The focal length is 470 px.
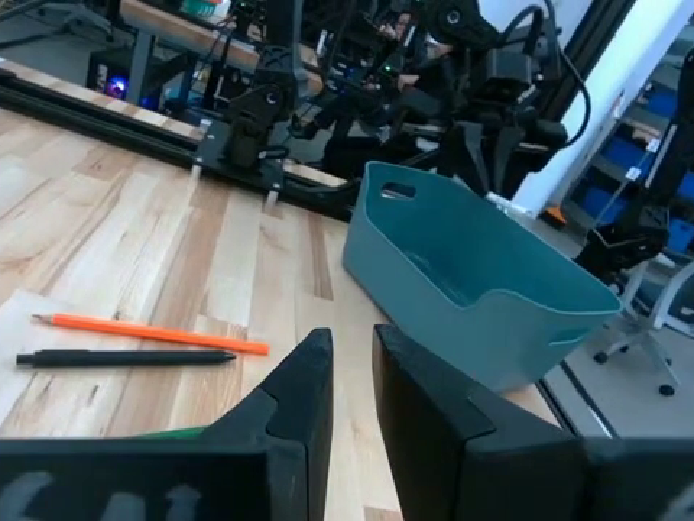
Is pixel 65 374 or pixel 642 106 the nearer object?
pixel 65 374

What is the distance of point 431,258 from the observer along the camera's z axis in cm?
65.9

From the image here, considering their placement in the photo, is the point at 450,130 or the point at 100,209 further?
the point at 450,130

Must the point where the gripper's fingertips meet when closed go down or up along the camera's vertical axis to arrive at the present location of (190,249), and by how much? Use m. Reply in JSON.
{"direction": "up", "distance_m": 0.031}

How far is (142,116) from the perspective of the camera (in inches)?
27.65

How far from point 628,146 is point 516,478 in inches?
224.06

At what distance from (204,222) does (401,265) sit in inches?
8.98

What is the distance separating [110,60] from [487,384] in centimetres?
241.2

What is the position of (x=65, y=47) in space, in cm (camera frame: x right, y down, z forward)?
(-226.5, -172.1, 357.3)

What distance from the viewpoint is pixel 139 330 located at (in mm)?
337

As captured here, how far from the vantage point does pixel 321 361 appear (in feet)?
0.277

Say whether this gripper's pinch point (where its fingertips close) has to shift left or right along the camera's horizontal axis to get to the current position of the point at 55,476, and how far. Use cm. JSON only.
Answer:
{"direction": "left", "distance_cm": 2.3}

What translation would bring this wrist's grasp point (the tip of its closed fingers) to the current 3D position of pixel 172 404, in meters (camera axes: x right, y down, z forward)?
(-0.117, 0.076, 0.192)

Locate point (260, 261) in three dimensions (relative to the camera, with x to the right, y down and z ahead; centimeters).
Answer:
(-9.5, 0.1, 50.5)

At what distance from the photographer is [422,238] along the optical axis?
655mm

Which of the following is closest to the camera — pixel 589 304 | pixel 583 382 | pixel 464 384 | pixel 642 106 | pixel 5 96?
pixel 464 384

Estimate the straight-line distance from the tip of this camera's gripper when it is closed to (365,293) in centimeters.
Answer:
43.1

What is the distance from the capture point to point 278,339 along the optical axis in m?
0.406

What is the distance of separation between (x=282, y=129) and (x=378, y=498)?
52.4 cm

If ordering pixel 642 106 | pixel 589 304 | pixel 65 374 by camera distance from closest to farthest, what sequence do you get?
1. pixel 65 374
2. pixel 589 304
3. pixel 642 106

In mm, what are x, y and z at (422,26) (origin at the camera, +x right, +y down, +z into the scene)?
(86, -267, 544)

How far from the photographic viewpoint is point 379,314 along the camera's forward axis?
1.683ft

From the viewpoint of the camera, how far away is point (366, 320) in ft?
1.611

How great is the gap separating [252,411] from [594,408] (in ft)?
8.824

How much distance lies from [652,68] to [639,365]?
121.24 inches

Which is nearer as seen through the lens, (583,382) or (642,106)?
(583,382)

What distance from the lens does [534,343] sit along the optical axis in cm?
41.6
